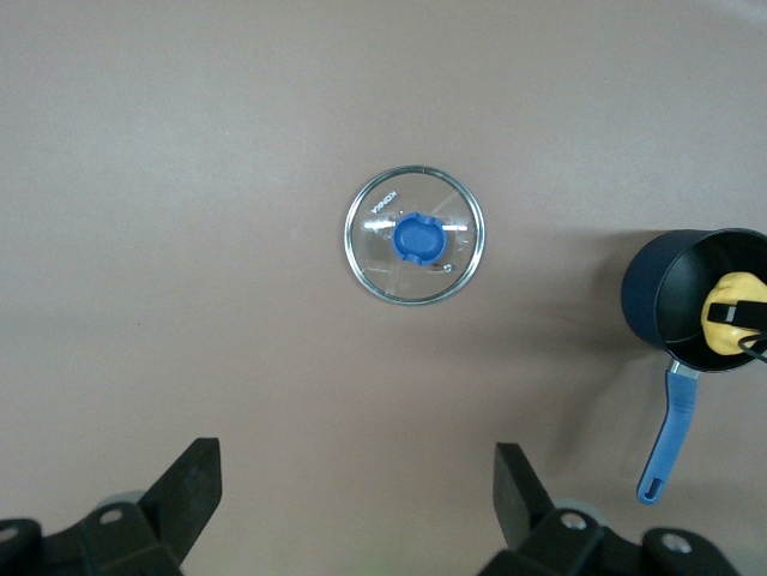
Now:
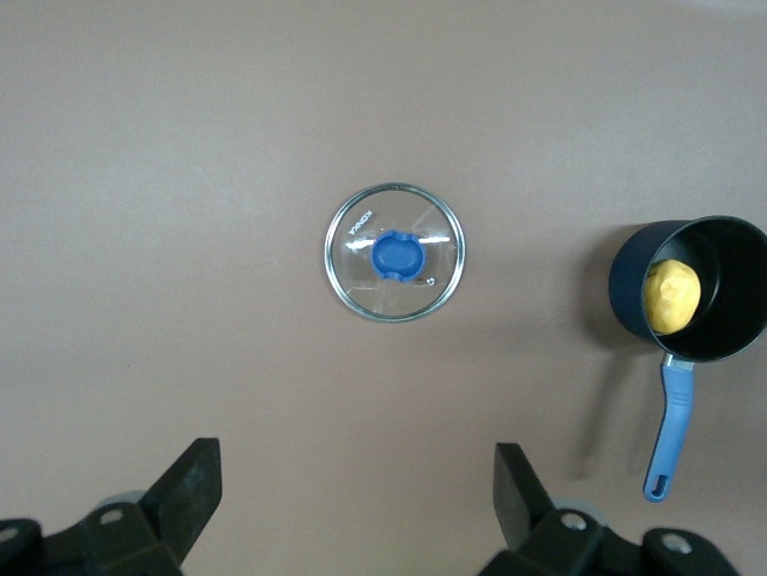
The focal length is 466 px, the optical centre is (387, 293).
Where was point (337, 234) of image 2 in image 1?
[359, 212]
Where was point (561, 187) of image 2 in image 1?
[585, 186]
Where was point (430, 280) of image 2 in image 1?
[447, 266]
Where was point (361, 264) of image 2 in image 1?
[380, 244]
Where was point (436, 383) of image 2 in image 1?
[442, 369]
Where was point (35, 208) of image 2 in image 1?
[57, 156]
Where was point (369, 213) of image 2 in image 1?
[393, 193]
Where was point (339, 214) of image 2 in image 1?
[363, 191]
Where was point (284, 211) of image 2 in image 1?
[308, 184]
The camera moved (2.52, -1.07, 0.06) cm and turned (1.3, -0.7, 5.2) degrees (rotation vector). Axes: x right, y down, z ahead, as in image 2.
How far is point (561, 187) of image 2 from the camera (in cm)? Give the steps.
Match in image 1: (585, 186)
Lens distortion: small
Without the rotation = (585, 186) rotated by (-1.3, 0.7, -5.2) degrees = (581, 179)
Shift in x = 581 - 561 = 20 px
Pixels from centre = 581 - 387 = 194 px
Depth = (focal length * move right - pixels from centre * move ahead) / shift = (466 * 2.52 - 194 * 0.06) / 20 = (1174.32 - 11.64) / 20 = 1162.68 / 20 = 58.1 cm
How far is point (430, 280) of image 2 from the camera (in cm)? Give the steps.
Match in image 1: (447, 266)
Lens distortion: small
Without the rotation = (447, 266) rotated by (-1.3, 0.7, -5.2) degrees = (450, 271)
Shift in x = 450 - 430 = 20 px
Pixels from centre = 450 - 387 = 63 px
Depth = (focal length * move right - pixels from centre * move ahead) / shift = (466 * 2.52 - 63 * 0.06) / 20 = (1174.32 - 3.78) / 20 = 1170.54 / 20 = 58.5 cm
